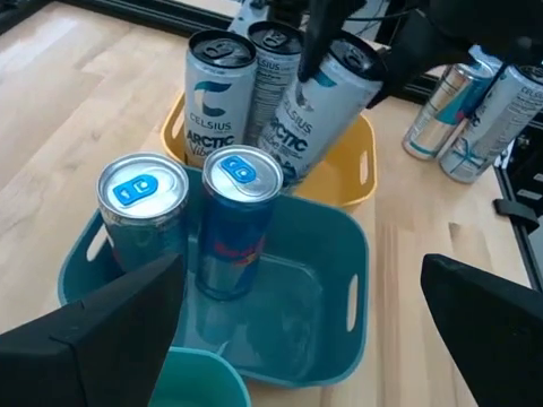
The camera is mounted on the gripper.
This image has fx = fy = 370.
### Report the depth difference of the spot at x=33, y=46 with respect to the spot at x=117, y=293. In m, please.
0.428

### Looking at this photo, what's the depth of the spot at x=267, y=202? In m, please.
0.233

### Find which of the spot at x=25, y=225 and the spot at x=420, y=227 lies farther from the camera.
spot at x=420, y=227

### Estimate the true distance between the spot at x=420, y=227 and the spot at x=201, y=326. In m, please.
0.274

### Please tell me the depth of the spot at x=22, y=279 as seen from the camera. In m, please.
0.303

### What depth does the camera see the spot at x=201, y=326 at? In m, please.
0.306

